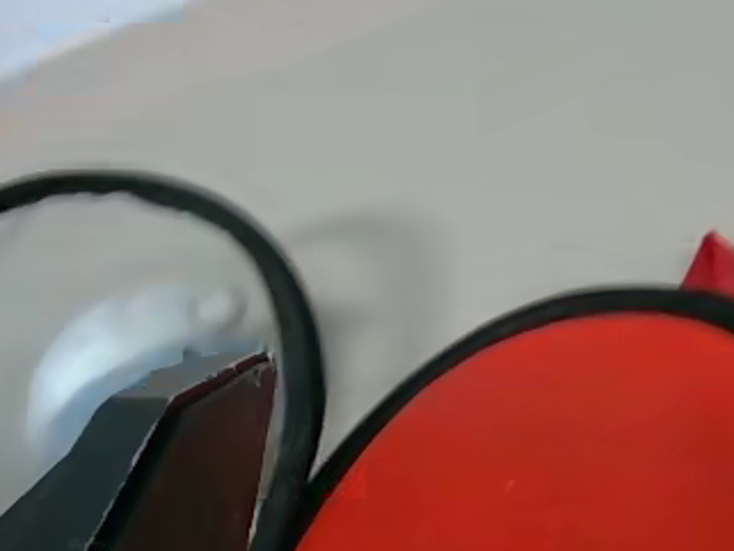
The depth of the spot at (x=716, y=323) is 196 mm.
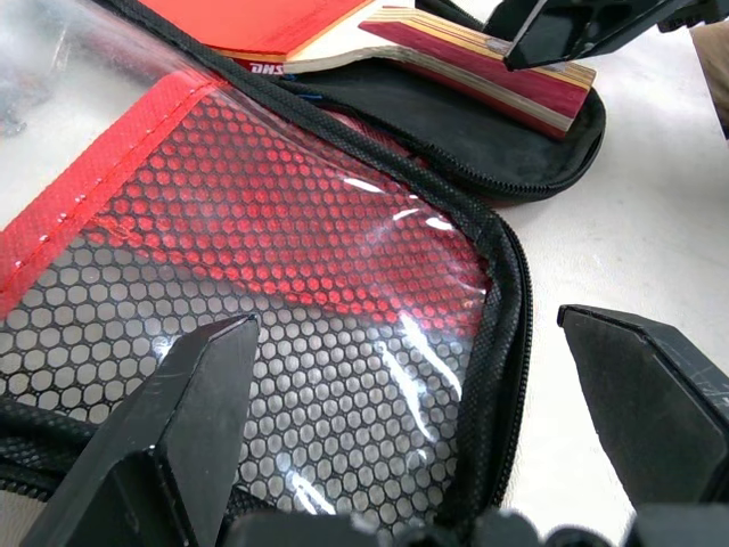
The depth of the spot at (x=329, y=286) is 137 mm.
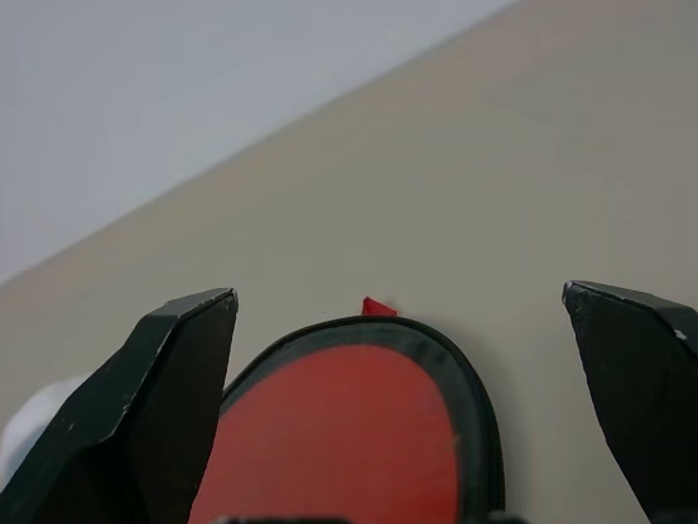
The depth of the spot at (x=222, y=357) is 92 mm.
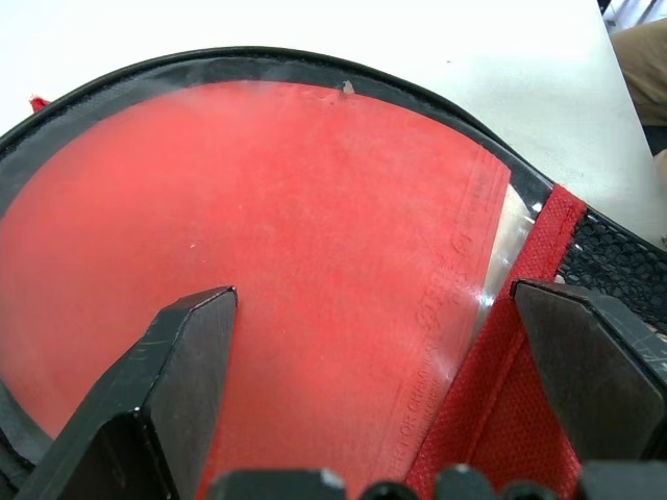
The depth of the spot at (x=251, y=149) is 132 mm.
